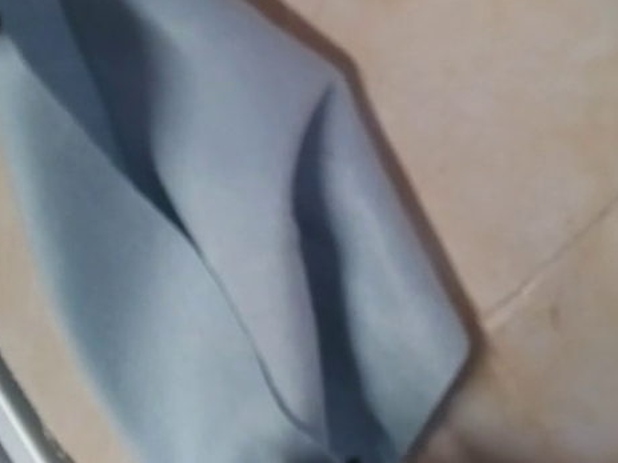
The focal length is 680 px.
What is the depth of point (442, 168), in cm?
10.3
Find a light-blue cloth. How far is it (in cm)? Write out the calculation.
Location: (256, 315)
Edge pixels: (46, 280), (364, 130)
Size in pixels = sqrt((364 - 46)**2 + (280 - 130)**2) = 352 px
Real size ~ 5.7 cm
Depth = focal length * real size / size in pixels = 680 * 5.7 / 352 = 11.0 cm
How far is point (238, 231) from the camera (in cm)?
10.5
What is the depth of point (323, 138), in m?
0.104
